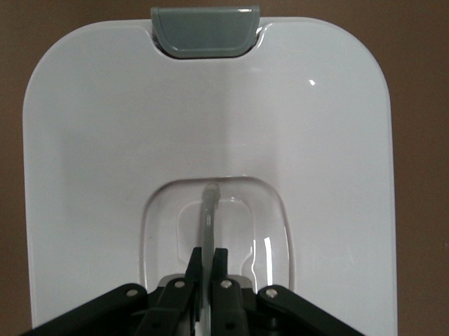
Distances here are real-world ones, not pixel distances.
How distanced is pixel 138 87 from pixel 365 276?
18.5 centimetres

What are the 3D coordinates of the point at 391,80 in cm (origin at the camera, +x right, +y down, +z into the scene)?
(19.6, -10.8, 32.1)

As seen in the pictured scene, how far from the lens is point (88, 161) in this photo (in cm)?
16.4

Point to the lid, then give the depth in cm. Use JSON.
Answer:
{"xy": [106, 140], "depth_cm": 16.3}

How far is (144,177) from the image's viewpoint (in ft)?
0.544

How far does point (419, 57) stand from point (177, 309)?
0.381 m

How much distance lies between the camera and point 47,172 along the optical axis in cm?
16.5

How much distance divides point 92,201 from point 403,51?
0.367 m

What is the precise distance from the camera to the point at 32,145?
0.534 ft

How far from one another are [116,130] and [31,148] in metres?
0.053

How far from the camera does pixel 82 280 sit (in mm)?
171

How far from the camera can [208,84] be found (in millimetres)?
161

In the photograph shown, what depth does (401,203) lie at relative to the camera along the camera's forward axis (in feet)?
1.071

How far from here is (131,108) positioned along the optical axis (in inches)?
6.36

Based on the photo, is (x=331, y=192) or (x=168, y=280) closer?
(x=168, y=280)

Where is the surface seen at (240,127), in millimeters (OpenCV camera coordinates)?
(8, -26, 162)

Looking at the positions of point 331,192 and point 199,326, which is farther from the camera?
point 331,192

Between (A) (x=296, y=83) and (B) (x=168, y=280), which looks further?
(A) (x=296, y=83)

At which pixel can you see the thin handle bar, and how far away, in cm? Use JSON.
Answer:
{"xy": [209, 206], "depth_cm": 16.4}
